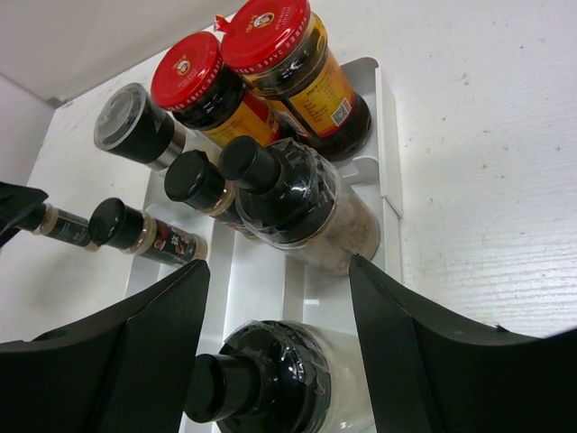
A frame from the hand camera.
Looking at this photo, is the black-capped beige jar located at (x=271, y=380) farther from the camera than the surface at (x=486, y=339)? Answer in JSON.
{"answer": true}

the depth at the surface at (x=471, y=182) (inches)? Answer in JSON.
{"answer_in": 10.2}

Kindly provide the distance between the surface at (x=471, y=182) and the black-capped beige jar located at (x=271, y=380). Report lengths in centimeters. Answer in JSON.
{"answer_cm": 20.2}

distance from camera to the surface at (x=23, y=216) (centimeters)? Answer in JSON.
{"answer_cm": 36.7}

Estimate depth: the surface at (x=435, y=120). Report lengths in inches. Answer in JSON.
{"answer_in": 11.5}

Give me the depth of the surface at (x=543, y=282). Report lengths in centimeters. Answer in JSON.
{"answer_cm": 21.6}

